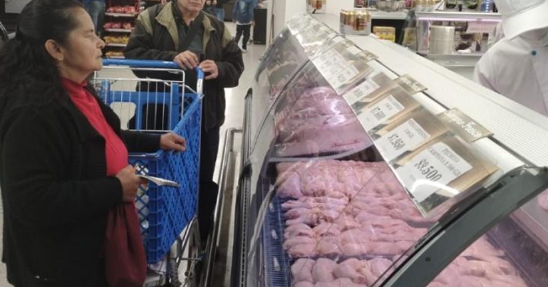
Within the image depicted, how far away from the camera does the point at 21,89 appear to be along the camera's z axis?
164cm

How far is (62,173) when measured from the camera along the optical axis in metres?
1.69

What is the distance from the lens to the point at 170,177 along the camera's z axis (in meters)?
2.18

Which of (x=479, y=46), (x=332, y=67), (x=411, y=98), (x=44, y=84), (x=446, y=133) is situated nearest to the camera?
(x=446, y=133)

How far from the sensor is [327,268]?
155 cm

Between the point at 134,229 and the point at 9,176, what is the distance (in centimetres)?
43

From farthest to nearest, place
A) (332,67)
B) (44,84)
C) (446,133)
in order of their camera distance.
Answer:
(332,67) > (44,84) > (446,133)

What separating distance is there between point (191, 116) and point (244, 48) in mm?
12477

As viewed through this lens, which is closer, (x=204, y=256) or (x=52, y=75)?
(x=52, y=75)

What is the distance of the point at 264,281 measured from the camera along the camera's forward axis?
65.8 inches

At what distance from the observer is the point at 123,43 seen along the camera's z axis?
11.4 m

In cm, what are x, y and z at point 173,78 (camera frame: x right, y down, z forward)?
(-59, -39, 333)

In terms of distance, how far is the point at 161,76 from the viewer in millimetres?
3362

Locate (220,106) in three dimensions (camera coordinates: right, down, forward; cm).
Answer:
(-33, -23, 345)

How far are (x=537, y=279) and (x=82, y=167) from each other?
1313mm

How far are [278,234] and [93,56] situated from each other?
32.6 inches

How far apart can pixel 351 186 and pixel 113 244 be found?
0.84 metres

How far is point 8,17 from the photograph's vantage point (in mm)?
6253

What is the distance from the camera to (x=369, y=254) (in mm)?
1521

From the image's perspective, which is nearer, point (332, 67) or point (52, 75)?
point (52, 75)

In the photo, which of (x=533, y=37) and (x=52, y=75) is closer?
(x=52, y=75)

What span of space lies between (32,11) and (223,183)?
2429 mm

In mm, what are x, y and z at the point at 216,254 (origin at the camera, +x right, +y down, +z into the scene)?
(-335, 646, 3272)
